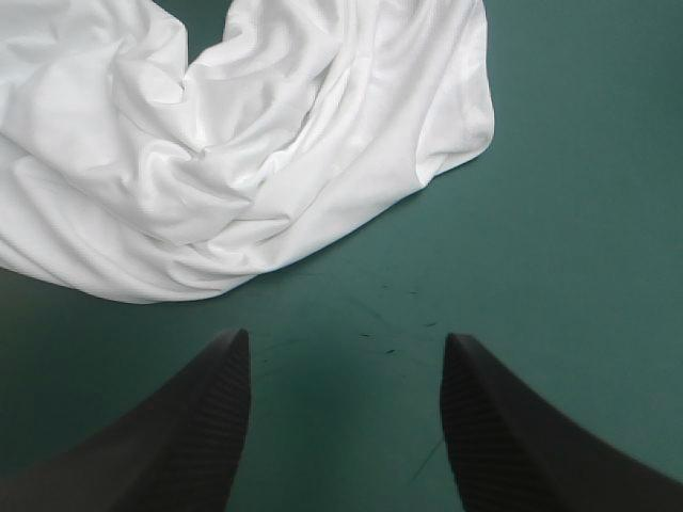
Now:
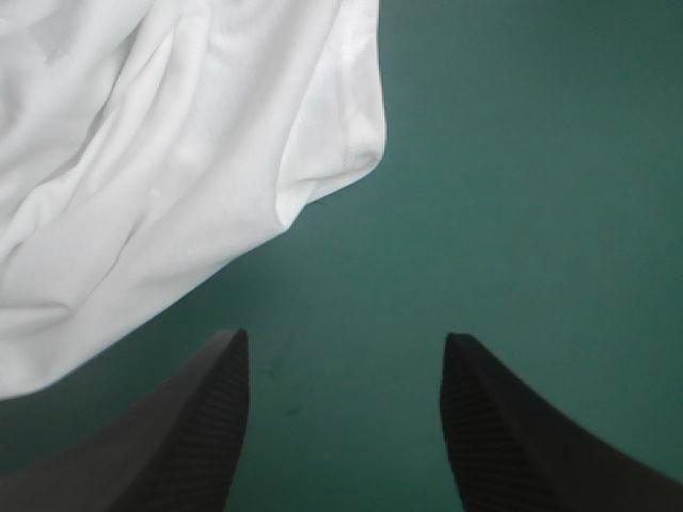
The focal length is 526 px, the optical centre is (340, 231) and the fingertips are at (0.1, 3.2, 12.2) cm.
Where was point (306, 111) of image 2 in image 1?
[434, 111]
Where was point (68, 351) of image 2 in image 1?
[288, 249]
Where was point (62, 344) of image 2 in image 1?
[284, 244]
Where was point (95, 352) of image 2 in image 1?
[303, 254]
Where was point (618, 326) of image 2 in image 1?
out of view
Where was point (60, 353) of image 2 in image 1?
[283, 250]
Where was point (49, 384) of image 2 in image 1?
[276, 268]
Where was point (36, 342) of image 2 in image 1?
[270, 244]
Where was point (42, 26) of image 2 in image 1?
[281, 61]
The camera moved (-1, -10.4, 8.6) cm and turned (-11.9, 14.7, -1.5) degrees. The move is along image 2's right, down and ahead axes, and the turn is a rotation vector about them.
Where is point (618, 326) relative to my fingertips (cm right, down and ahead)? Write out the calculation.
Same point in image 1: out of view, so can't triangulate
Estimated depth ≈ 32.6 cm
Right of the camera ≈ 17.0 cm
Down from the camera ≈ 5.9 cm
From the fingertips = (right, down, depth) − fingertips = (17.0, 5.9, 32.6) − (0.1, 3.2, 12.2) = (16.9, 2.7, 20.4) cm
Between the fingers? no
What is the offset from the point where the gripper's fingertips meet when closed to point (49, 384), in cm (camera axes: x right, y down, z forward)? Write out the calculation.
Same point in image 1: (276, 268)
Lens distortion: small
With the camera's turn undone = (276, 268) rotated by (11.9, -14.7, 1.5) degrees = (130, 153)
Shift in y = 153 − 384 = -231 px
Pixels from centre = 153 − 231 = -78 px
Depth = (focal length × move down − pixels from centre × move ahead) ÷ shift = (526 × (-10.4) − (-78) × 8.6) ÷ (-231) = (-5470.4 − (-670.8)) ÷ (-231) = -4799.6 ÷ (-231) = 20.8 cm
Right of the camera = (x − centre x) × depth ÷ focal length = (49 − 340) × 20.8 ÷ 526 = -11.5 cm
Down from the camera = (y − centre y) × depth ÷ focal length = (384 − 231) × 20.8 ÷ 526 = 6.1 cm
From the fingertips = (right, down, depth) − fingertips = (-11.5, 6.1, 20.8) − (0.1, 3.2, 12.2) = (-11.6, 2.9, 8.6) cm
Between the fingers? no
